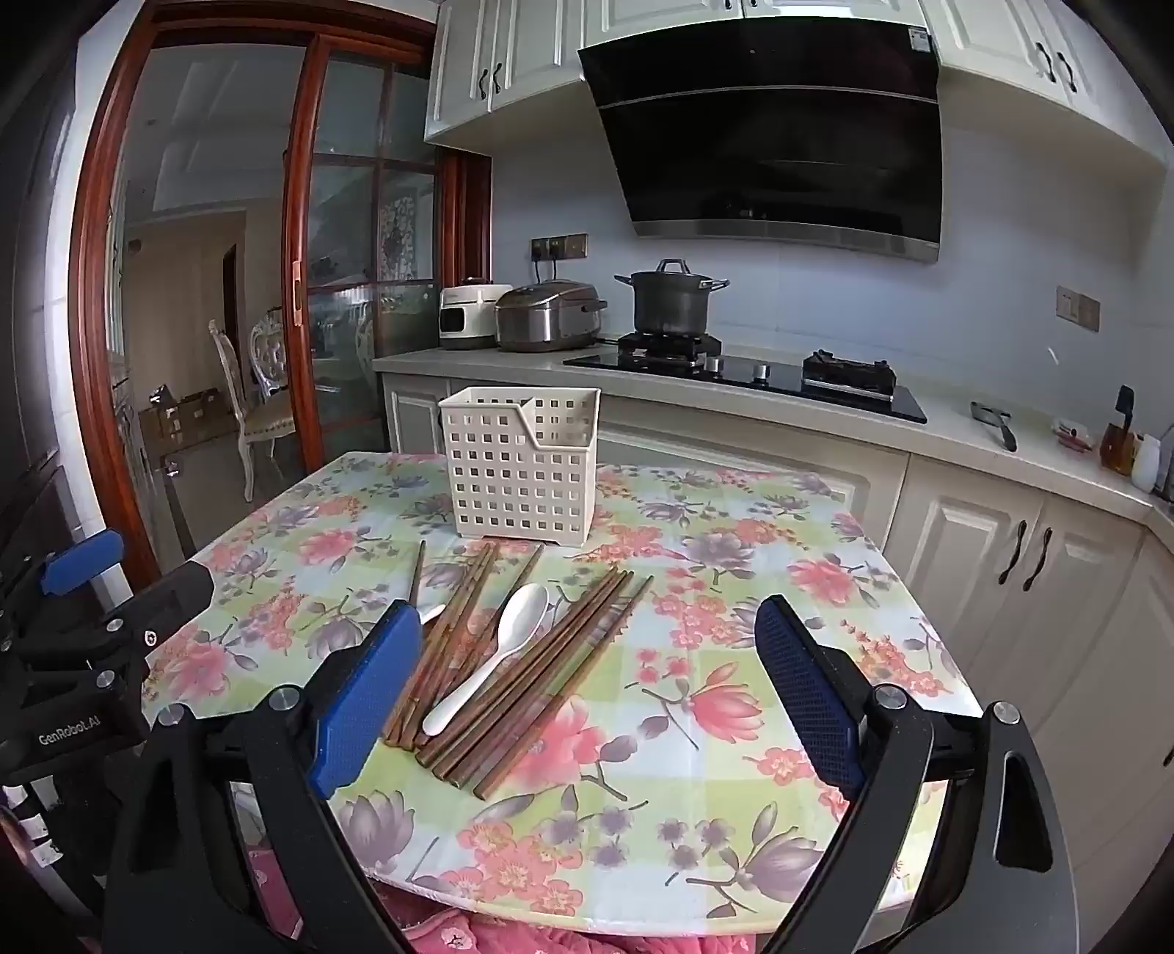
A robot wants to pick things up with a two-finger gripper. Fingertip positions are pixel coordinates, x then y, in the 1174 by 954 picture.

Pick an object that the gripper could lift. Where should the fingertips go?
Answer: [[494, 615], [556, 630]]

